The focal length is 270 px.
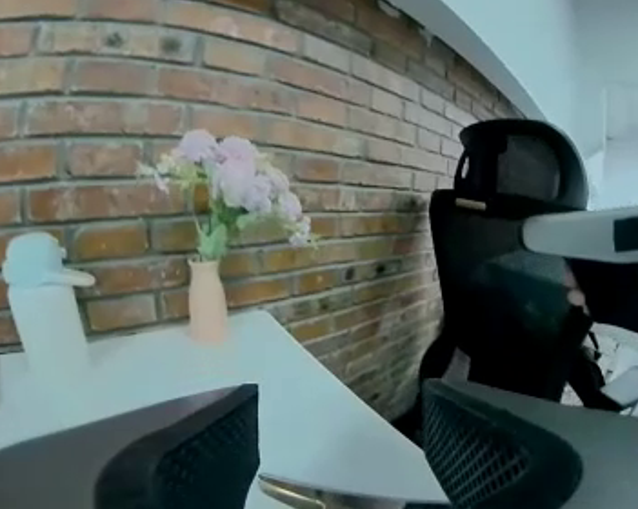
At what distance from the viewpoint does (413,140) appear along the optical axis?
656mm

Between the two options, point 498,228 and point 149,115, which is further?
point 498,228

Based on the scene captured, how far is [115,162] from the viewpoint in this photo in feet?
1.090

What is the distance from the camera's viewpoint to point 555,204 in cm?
32.5

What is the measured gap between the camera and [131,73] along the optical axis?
0.309 metres

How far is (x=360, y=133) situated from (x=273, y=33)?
0.263 metres

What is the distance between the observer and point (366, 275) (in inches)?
26.42

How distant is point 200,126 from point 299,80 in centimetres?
19.8

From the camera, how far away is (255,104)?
42.2 centimetres

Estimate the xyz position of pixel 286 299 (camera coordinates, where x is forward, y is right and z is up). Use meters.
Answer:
(0.554, -0.067, -0.091)

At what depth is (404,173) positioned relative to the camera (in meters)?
0.665

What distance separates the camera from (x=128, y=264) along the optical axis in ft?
1.231

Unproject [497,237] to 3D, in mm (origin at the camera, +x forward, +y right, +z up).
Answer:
(457, 335, 33)

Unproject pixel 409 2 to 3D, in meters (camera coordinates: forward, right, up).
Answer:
(0.446, 0.185, 0.545)

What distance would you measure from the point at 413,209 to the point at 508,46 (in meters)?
0.613

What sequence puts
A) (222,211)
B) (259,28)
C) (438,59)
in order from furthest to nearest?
(438,59), (259,28), (222,211)

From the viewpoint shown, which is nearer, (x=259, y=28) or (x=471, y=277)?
(x=259, y=28)

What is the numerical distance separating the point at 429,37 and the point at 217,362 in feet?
2.955

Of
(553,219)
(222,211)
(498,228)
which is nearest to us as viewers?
(553,219)

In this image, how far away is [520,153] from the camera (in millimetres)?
403

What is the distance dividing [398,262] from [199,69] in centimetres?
63.2

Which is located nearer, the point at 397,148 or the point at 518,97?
the point at 397,148

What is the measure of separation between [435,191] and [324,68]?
401mm
